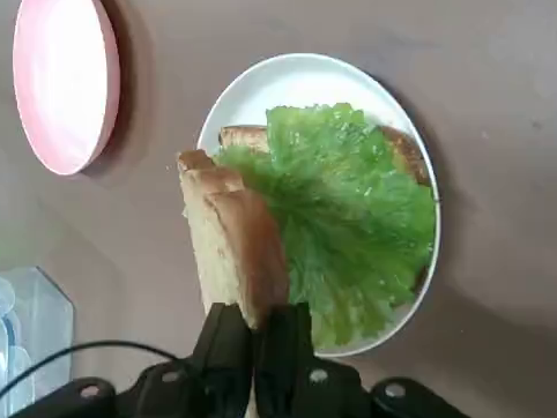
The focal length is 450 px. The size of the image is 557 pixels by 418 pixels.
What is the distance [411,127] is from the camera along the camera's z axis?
0.221m

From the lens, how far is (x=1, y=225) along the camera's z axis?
2.200ft

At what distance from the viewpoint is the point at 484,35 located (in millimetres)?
207

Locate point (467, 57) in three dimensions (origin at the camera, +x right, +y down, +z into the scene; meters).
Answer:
(0.093, -0.075, 0.213)

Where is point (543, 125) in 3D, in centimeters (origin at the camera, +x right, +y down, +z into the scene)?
(12.0, -3.8, 19.7)

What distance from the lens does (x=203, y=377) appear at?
0.361 feet

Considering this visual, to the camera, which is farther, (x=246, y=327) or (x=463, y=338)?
(x=463, y=338)

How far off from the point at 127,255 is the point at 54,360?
0.207m

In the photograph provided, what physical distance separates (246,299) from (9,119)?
597 mm

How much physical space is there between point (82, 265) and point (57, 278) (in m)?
0.077

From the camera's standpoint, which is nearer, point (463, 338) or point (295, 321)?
point (295, 321)

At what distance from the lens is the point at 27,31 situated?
476mm

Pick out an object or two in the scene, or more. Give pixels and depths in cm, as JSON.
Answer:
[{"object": "bottom bread slice", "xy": [246, 135], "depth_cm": 28.6}, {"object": "green lettuce leaf", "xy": [348, 218], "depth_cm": 23.1}]

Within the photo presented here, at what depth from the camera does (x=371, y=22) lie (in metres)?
0.243

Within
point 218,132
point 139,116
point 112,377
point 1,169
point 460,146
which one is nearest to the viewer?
point 460,146

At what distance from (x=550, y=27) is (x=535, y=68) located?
0.060ft

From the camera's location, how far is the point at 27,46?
1.589ft

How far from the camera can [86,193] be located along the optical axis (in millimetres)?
487
